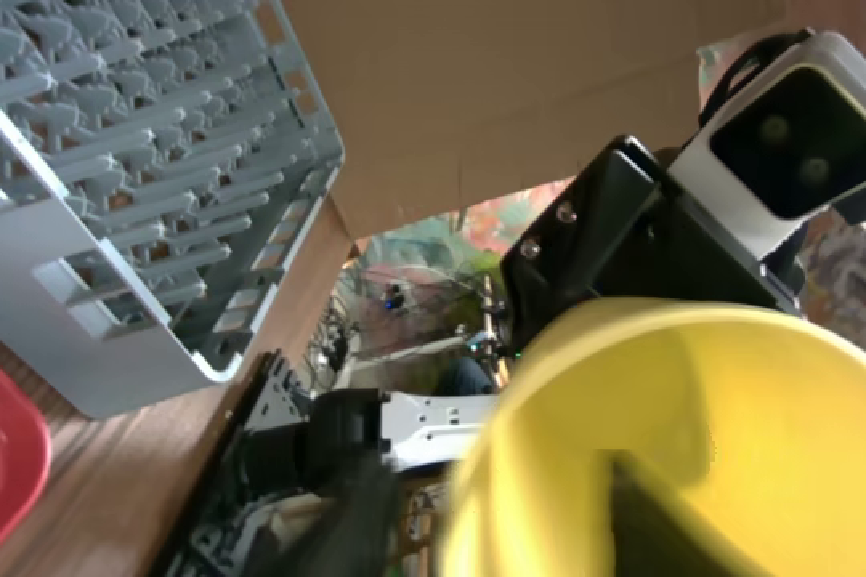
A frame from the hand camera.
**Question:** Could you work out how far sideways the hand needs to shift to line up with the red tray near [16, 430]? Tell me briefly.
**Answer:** Roughly 29.8 centimetres left.

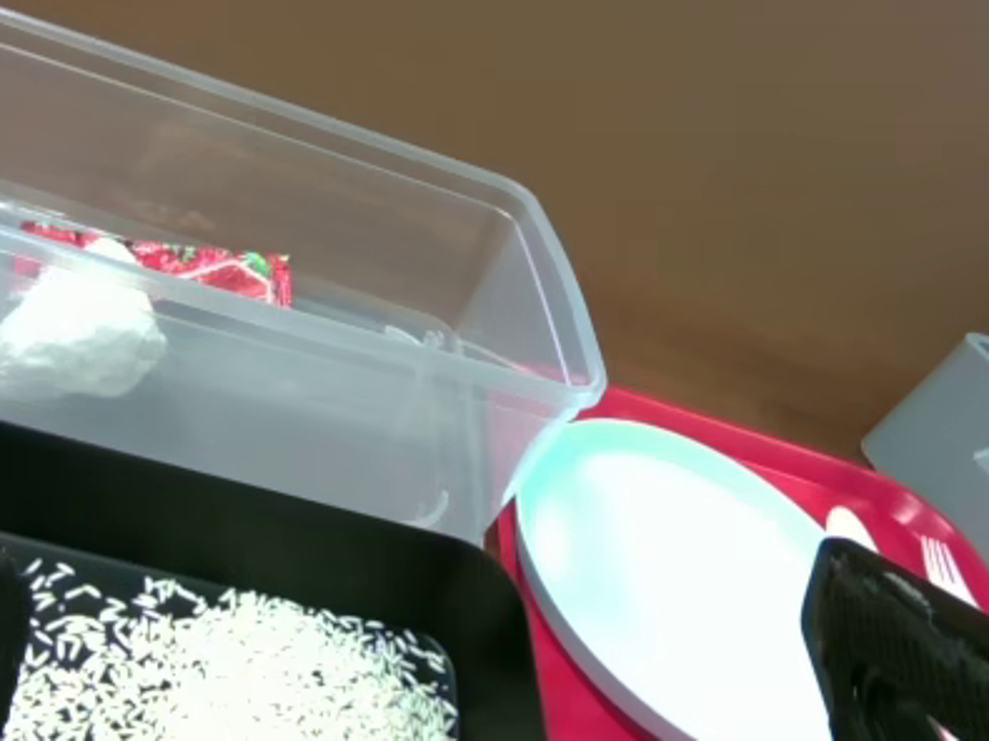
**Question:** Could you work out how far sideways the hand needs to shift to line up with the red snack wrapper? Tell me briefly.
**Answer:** Roughly 9.2 centimetres left.

